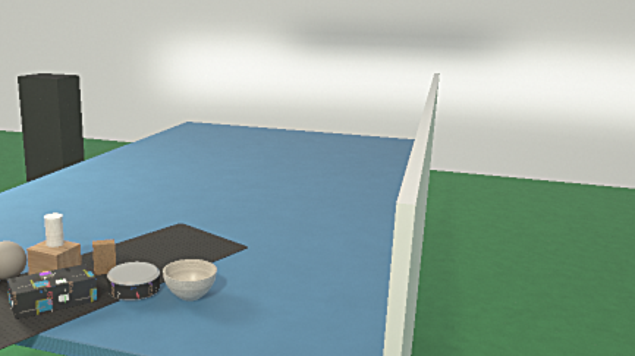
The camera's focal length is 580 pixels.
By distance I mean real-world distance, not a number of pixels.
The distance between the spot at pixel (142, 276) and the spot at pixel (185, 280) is 75mm.
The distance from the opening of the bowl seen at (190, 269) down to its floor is 38mm.
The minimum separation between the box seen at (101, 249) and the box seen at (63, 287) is 45mm.
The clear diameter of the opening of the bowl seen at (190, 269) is 82mm.
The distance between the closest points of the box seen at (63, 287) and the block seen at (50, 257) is 16mm.
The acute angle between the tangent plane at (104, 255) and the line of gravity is 0°.
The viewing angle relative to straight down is 75°.
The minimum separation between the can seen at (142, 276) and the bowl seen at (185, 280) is 12mm.
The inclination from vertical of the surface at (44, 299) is 0°.
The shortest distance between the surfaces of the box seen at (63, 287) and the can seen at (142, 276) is 22mm.
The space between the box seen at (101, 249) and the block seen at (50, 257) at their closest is 21mm.
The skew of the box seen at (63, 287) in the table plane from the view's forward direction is 53°.
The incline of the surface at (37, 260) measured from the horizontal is 89°.
